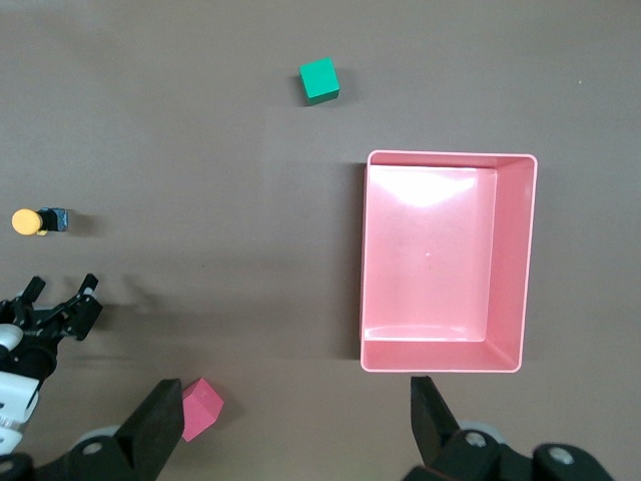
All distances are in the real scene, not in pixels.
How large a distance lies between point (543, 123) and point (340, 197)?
0.357m

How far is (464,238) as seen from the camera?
0.655 metres

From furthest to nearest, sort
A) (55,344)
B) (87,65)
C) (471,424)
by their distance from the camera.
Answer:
1. (471,424)
2. (87,65)
3. (55,344)

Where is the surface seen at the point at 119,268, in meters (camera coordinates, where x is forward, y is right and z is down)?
(0.647, -0.341, 0.044)

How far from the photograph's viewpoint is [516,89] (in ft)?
2.056

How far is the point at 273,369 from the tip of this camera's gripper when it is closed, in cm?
53.8

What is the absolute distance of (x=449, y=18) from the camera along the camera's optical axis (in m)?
0.612

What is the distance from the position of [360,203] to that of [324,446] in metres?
0.435

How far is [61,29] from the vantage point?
0.603 meters

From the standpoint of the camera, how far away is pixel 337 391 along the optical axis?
67.9 centimetres

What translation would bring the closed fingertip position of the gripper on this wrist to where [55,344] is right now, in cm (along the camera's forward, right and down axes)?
(34.6, -34.5, 7.6)

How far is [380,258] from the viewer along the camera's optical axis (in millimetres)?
656

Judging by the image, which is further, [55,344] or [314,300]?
[314,300]

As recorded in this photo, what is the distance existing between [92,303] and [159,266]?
12.0cm

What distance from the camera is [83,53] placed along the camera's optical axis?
0.608 metres

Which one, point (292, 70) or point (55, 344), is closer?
point (55, 344)

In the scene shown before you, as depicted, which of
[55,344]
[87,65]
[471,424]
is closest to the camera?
[55,344]

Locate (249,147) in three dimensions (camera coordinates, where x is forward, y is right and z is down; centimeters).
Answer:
(63.1, -11.9, -15.3)

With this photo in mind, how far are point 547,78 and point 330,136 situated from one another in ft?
1.203

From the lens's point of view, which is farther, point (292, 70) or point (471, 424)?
point (471, 424)

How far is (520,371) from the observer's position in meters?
0.681

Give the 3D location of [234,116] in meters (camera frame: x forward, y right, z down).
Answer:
(0.624, -0.142, -0.202)

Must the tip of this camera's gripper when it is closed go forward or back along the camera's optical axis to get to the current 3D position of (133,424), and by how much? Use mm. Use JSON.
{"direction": "back", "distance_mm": 48}

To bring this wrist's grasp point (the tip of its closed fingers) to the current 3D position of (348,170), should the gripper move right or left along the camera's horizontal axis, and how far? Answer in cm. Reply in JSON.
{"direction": "right", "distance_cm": 5.2}

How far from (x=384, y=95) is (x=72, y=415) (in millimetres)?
764

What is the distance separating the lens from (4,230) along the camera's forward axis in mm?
634

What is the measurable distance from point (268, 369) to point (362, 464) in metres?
0.246
